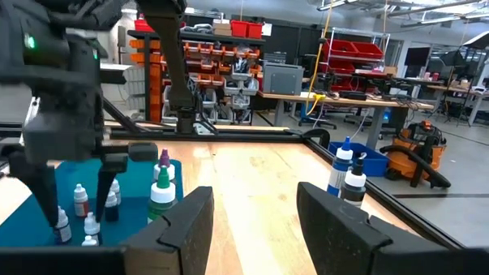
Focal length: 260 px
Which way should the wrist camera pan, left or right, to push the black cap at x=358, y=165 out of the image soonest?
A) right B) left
B
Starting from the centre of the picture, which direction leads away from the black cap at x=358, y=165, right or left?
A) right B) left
B
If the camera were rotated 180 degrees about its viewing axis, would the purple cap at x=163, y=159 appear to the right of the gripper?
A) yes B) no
A
